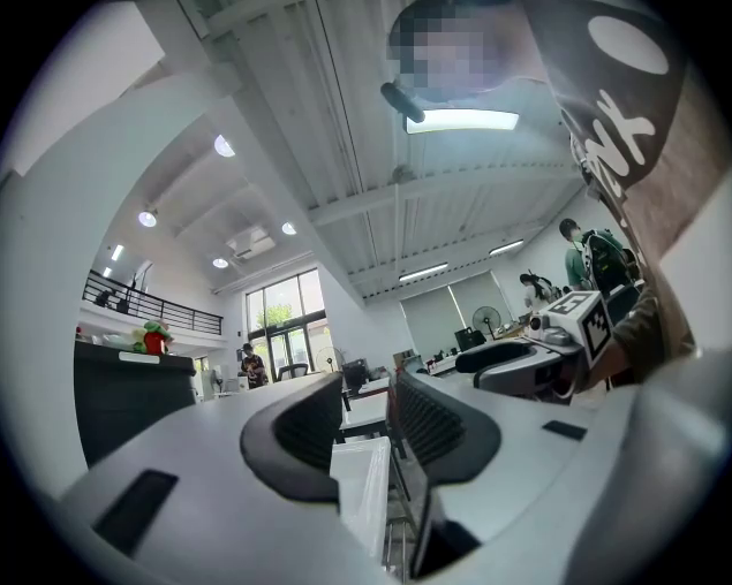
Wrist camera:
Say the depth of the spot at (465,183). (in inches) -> It's 66.4 inches away.
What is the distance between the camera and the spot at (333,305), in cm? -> That's 508.8 centimetres.
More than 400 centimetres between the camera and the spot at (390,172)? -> No.
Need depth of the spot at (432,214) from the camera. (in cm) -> I'd estimate 242.6 centimetres.
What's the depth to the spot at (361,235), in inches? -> About 98.3 inches from the camera.
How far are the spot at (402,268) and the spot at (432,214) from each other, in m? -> About 1.442 metres, straight-line.
